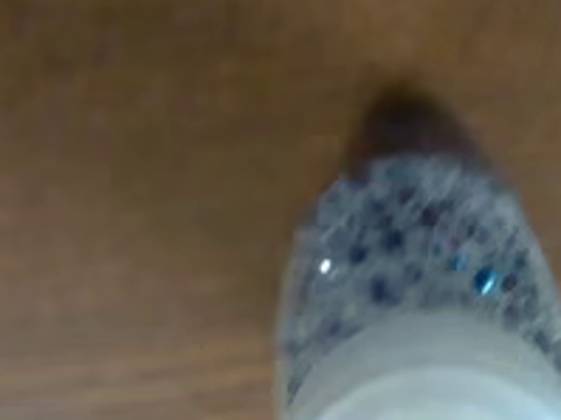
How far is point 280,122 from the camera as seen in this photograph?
0.23m

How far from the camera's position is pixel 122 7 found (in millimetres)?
235

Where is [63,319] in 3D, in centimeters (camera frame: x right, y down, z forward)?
(-5.2, 2.8, 25.1)

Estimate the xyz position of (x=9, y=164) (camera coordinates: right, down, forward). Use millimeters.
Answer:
(-62, -10, 246)

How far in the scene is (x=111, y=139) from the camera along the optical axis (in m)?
0.24

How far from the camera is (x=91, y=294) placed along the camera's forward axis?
0.25m

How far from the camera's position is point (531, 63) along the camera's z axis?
0.726 feet

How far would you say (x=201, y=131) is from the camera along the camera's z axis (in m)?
0.24

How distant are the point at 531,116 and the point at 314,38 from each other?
0.06 m

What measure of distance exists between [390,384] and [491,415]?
13 mm

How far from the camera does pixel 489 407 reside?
10.9cm

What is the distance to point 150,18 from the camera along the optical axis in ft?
0.77

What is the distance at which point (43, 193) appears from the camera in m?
0.25

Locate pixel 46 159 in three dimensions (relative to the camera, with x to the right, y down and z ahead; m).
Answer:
(-0.054, -0.012, 0.244)

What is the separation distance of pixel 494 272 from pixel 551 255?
10.3 centimetres
